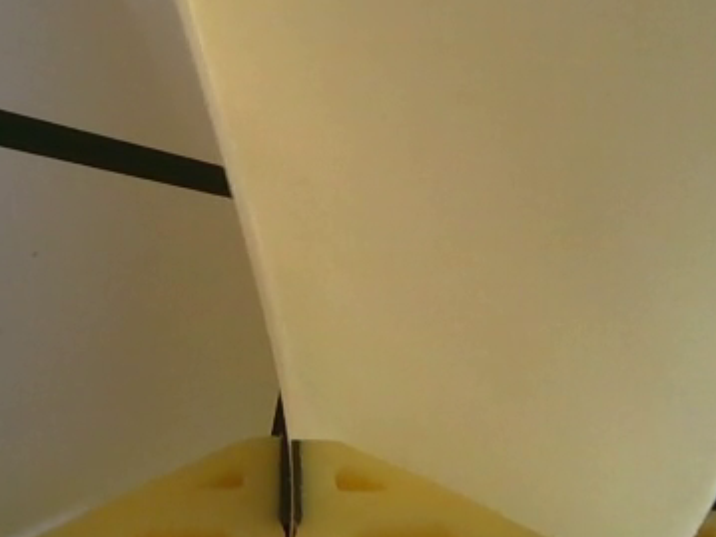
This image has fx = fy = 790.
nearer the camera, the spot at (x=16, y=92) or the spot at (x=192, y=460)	the spot at (x=16, y=92)
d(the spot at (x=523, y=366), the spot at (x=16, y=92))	0.077 m
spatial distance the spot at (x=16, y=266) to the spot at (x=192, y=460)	0.038 m
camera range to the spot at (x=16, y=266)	0.087 m
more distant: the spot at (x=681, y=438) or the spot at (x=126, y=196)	the spot at (x=681, y=438)
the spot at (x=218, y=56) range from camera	0.098 m
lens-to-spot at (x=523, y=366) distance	0.116 m
